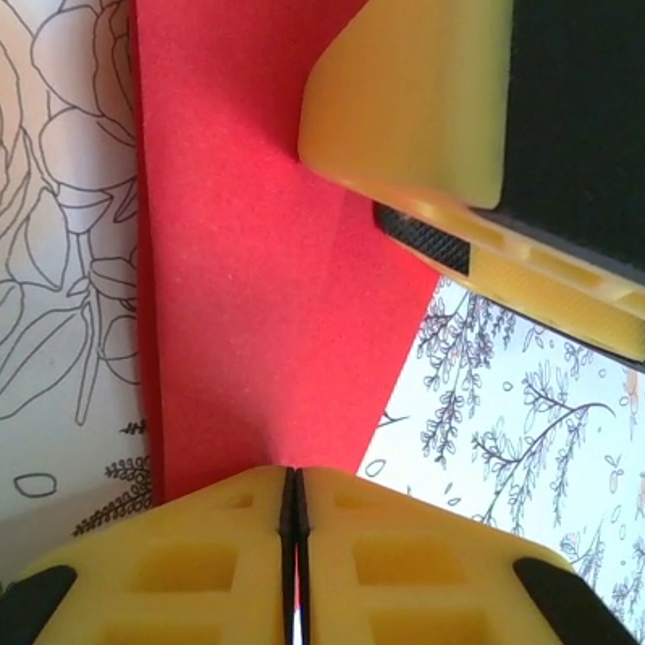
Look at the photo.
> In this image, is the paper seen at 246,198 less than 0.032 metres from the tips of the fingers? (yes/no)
no
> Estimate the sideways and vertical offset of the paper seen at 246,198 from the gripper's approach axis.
left 0.008 metres, then up 0.039 metres
